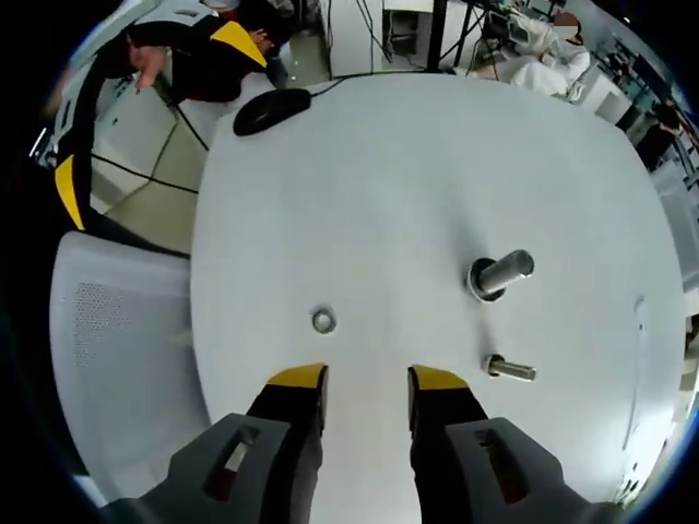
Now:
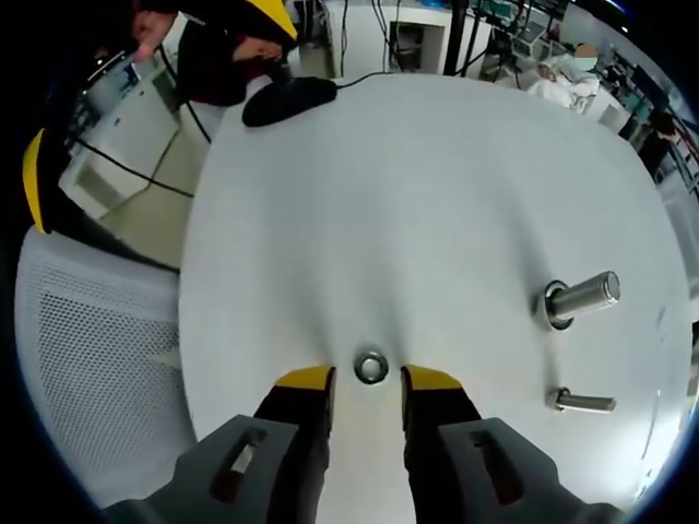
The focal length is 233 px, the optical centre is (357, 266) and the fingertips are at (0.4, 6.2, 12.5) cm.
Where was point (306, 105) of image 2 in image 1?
[286, 114]
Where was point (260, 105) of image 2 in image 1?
[248, 116]
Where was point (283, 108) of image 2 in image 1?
[267, 118]
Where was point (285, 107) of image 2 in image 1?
[268, 117]
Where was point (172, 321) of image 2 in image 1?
[185, 303]
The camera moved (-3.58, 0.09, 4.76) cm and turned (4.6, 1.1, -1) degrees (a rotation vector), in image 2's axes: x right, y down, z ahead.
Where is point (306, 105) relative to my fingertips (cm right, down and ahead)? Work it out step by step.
In image 1: (286, 114)
Lens distortion: significant, but it mostly cancels in the depth
Without the rotation = (286, 114) rotated by (-4.6, -1.1, 1) degrees = (287, 137)
Parallax in y = 137 - 105 = 32 px
Pixels from centre = 137 - 266 = -129 px
Depth = (focal length * move down - pixels from centre * move ahead) / parallax = (233 * 0.09 - (-129) * 4.76) / 32 = (20.97 - (-614.04)) / 32 = 635.01 / 32 = 19.8 cm
Right of the camera ~ -5.4 cm
Down from the camera ~ -17.0 cm
Offset = (right, down, depth) - fingertips = (-5.4, -17.0, 19.8) - (0.4, 6.2, 12.5) = (-5.8, -23.2, 7.3) cm
Between the fingers? no
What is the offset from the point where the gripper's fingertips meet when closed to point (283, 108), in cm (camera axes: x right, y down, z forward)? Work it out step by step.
In image 1: (267, 118)
Lens distortion: significant, but it mostly cancels in the depth
Without the rotation = (267, 118) rotated by (-4.6, -1.1, 1) degrees = (268, 141)
Parallax in y = 141 - 108 = 33 px
Pixels from centre = 141 - 266 = -125 px
Depth = (focal length * move down - pixels from centre * move ahead) / parallax = (233 * 0.09 - (-125) * 4.76) / 33 = (20.97 - (-595)) / 33 = 615.97 / 33 = 18.7 cm
Right of the camera ~ -7.5 cm
Down from the camera ~ -16.0 cm
Offset = (right, down, depth) - fingertips = (-7.5, -16.0, 18.7) - (0.4, 6.2, 12.5) = (-7.9, -22.2, 6.2) cm
Between the fingers? no
